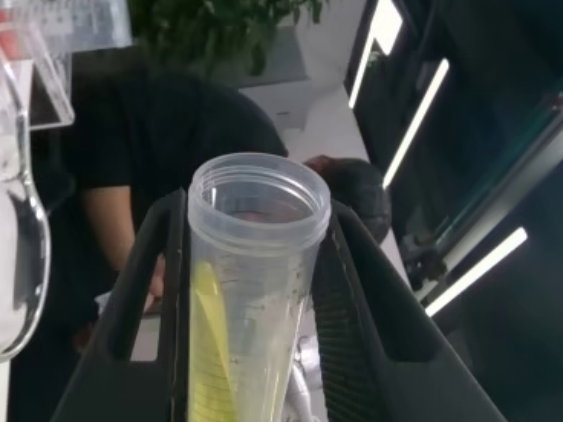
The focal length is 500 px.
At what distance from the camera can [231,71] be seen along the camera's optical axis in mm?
2831

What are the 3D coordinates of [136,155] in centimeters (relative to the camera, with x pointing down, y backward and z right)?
(-8.9, -77.4, -23.1)

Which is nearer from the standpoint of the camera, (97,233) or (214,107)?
(97,233)

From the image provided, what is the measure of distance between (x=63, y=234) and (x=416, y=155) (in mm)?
4189

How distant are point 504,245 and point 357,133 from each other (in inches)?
52.69

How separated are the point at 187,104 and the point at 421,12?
3.90m

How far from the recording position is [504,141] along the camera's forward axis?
3646mm

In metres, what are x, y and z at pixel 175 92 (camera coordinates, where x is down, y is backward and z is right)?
(-0.198, -0.821, -0.179)

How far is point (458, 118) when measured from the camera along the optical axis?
405.1cm

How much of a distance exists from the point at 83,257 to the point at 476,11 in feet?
11.55

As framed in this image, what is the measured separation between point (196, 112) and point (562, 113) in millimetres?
2598

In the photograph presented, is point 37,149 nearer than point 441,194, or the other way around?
point 37,149

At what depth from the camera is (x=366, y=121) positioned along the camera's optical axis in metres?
5.12

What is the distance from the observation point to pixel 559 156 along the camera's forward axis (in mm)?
3052

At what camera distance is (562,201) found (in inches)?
135.68

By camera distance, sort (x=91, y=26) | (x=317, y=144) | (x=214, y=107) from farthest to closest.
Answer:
(x=317, y=144), (x=214, y=107), (x=91, y=26)

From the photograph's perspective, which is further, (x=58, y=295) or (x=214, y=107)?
(x=214, y=107)

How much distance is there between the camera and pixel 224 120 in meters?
0.85

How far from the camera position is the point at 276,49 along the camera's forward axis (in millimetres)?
2974

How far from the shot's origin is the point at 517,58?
10.969 feet

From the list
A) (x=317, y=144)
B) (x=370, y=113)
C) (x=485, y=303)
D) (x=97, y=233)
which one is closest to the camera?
(x=97, y=233)

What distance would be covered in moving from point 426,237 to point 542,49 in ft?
5.67

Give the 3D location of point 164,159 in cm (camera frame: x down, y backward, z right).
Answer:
(-8.4, -79.6, -19.2)
